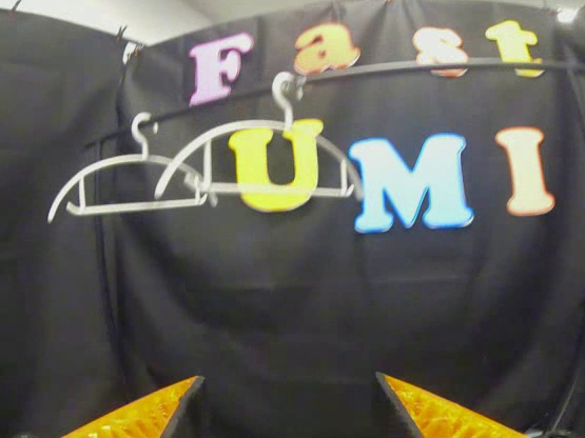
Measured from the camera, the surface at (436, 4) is 96 centimetres away.
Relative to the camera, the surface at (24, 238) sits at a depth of 94 centimetres.
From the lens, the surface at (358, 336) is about 97 centimetres away.
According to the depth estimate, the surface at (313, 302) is 101 centimetres from the camera.
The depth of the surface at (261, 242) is 107 centimetres.
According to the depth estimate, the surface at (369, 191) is 99 centimetres from the camera.
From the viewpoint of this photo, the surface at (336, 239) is 101 centimetres away.
